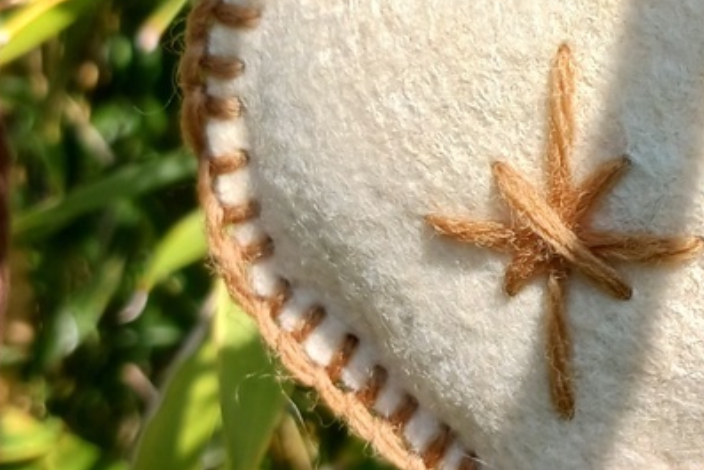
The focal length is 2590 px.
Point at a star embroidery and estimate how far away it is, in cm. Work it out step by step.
Position in the image: (561, 233)
Edge pixels: (554, 57), (570, 419)
Apparent size = √((570 − 554)² + (419 − 57)²) = 362 px
Real size ≈ 3.3 cm
Distance from the camera = focal length × real size / apparent size = 2590 × 3.3 / 362 = 23.6 cm
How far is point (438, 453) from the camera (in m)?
0.25
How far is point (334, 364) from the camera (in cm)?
24.9
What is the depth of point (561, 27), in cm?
23.8
